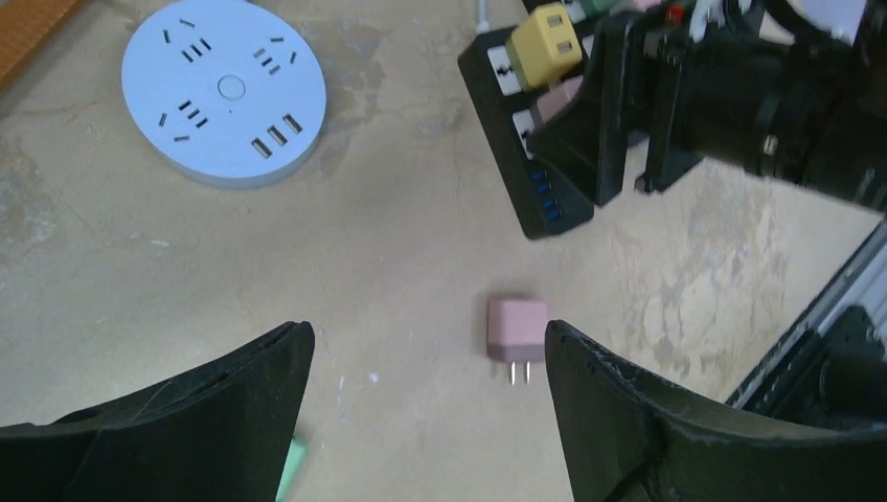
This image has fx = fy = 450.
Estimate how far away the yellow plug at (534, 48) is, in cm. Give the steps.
Real size ≈ 4.7 cm
Opposite edges: (510, 59), (574, 32)
Apparent size = √((574 - 510)² + (59 - 32)²) = 69 px
Distance from the camera = focal length × real size / apparent size = 450 × 4.7 / 69 = 30.7 cm
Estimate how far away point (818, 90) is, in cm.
17.7
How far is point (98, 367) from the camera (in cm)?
25.1
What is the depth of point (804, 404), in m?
0.449
